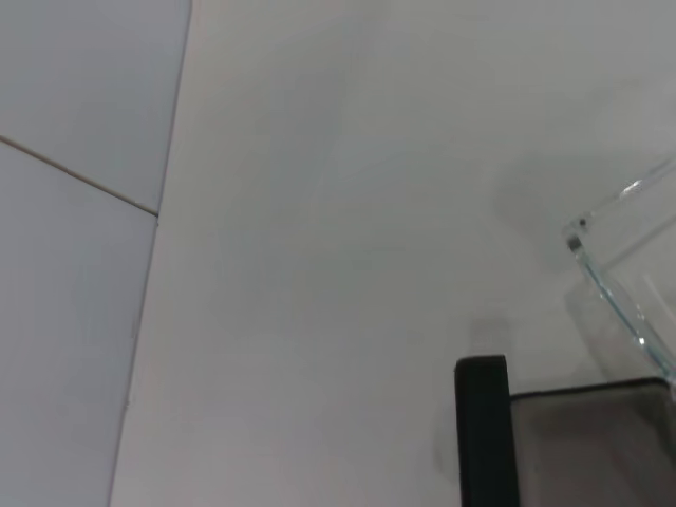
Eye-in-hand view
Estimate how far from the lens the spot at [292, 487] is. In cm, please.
Its depth is about 33.2 cm.
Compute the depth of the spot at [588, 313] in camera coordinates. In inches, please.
Roughly 10.8 in.
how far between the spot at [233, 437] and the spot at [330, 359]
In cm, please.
It comes to 7.6 cm.
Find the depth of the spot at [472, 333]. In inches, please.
It's about 11.9 in away.
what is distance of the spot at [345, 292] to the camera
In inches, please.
Roughly 13.9 in from the viewpoint.
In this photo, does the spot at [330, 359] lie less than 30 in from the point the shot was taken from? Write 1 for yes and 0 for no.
1
